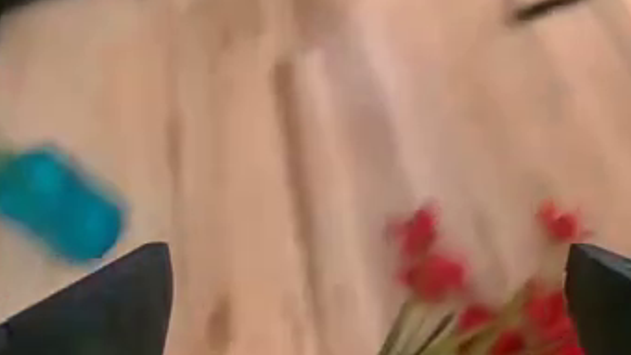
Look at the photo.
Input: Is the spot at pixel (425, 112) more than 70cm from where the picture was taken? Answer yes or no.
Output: No
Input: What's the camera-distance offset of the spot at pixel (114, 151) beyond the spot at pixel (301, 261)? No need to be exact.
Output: Around 11cm
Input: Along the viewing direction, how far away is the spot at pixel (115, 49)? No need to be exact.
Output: Around 61cm
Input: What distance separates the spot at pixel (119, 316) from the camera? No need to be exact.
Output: Around 8cm
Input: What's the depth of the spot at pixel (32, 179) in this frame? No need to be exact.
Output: Around 43cm
